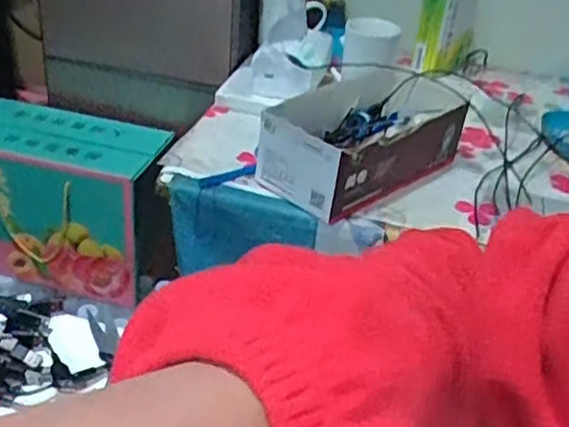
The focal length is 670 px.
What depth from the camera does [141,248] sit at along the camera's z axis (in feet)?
3.407

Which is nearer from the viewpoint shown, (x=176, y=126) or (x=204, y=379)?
(x=204, y=379)

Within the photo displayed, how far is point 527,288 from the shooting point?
0.303 m

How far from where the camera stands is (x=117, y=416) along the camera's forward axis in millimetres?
185

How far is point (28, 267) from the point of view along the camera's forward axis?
1048 mm

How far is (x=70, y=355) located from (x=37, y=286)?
547 mm

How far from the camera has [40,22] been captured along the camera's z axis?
1.002m

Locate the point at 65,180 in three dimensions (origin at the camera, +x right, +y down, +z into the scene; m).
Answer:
(-0.304, -0.046, 0.928)

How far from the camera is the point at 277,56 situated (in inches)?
35.23

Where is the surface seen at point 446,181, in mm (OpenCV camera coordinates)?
(206, -41, 862)

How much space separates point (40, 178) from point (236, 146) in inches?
11.11

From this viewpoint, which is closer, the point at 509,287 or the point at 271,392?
the point at 271,392

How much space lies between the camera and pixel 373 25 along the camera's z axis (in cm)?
91.2

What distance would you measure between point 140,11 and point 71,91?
0.734 ft

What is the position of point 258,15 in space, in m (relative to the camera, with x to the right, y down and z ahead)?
(-0.041, -0.303, 1.030)

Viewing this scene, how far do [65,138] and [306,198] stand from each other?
0.432 m

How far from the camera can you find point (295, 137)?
2.391 ft

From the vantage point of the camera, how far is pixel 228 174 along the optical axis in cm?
79.6

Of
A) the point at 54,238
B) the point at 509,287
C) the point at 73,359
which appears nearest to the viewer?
the point at 509,287

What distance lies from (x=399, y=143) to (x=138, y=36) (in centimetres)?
41.1

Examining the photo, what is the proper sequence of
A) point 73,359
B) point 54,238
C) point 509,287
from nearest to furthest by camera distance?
point 509,287 < point 73,359 < point 54,238

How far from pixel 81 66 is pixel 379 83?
45.9cm

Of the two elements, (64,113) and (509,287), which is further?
(64,113)
